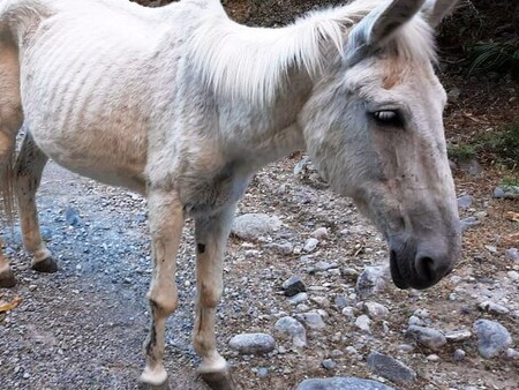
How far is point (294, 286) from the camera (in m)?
3.768
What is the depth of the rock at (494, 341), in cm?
320.7
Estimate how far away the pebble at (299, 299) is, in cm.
367.4
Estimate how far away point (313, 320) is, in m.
3.443
